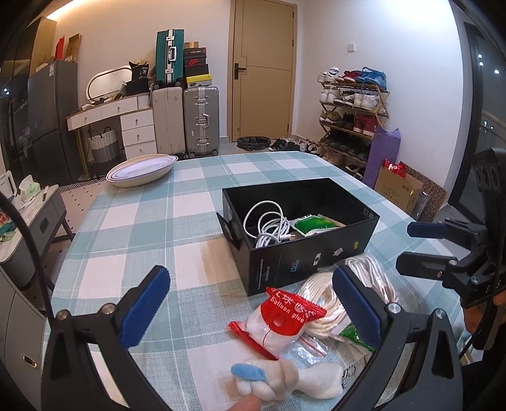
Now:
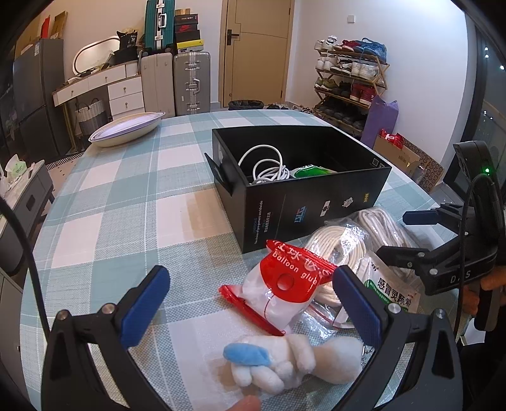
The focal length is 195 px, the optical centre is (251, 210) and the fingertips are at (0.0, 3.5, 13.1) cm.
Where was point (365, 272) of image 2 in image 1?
[341, 320]
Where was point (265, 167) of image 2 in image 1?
[268, 219]
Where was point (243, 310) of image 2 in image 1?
[247, 341]
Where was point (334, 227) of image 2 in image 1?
[324, 273]
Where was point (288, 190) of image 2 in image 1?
[283, 249]
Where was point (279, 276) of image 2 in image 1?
[274, 315]
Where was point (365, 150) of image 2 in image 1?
[357, 201]
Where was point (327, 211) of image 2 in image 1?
[319, 260]
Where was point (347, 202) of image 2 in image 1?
[337, 252]
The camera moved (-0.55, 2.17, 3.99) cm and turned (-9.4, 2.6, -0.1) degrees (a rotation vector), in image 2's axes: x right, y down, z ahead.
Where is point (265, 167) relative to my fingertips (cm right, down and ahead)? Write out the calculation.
Same point in image 1: (268, 219)
Lens distortion: small
With the camera's turn undone = (268, 219) rotated by (9.4, -2.6, 0.1) degrees = (259, 187)
Disparity in y = 187 - 167 = 20 px
Pixels from centre = 187 - 210 = -23 px
Depth = (focal length * move down - pixels from centre * move ahead) / disparity = (195 * 2.17 - (-23) * 3.99) / 20 = (423.15 - (-91.77)) / 20 = 514.92 / 20 = 25.7 cm
Right of the camera = (x - centre x) * depth / focal length = (265 - 251) * 25.7 / 195 = 1.8 cm
Down from the camera = (y - centre y) * depth / focal length = (167 - 210) * 25.7 / 195 = -5.7 cm
From the fingertips = (right, down, depth) - fingertips = (1.8, -5.7, 25.7) - (0.0, 3.5, 13.1) = (1.8, -9.2, 12.6) cm
Between the fingers? no
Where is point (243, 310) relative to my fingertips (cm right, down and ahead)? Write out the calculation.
Same point in image 1: (247, 341)
Lens distortion: too large to triangulate
Depth: about 12.4 cm
Right of the camera: about -0.6 cm
Down from the camera: about 7.1 cm
From the fingertips = (right, down, depth) - fingertips = (-0.6, 7.1, 12.4) - (0.0, 3.5, 13.1) = (-0.6, 3.6, -0.7) cm
Between the fingers? no
